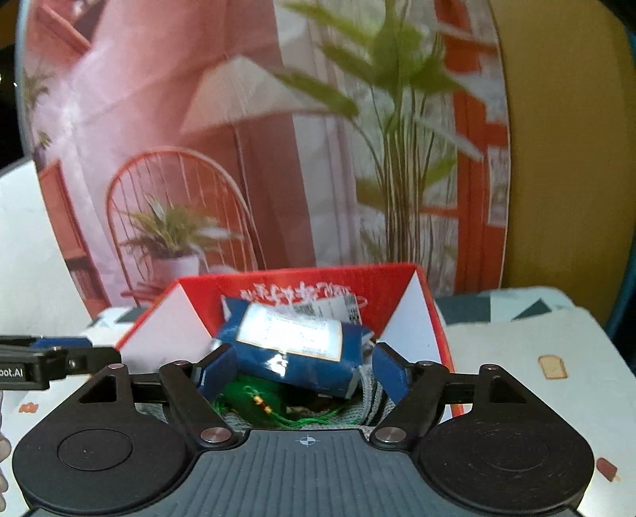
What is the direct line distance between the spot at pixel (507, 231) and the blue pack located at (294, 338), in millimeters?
Roughly 485 mm in a straight line.
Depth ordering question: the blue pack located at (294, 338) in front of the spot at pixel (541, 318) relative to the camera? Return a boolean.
True
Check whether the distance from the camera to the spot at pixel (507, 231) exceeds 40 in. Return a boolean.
False
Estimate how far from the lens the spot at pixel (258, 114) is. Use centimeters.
The depth is 47.8 cm.
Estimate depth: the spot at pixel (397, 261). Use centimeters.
Approximately 57.0 cm.
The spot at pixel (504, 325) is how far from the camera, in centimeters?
Estimated at 37.9 cm.
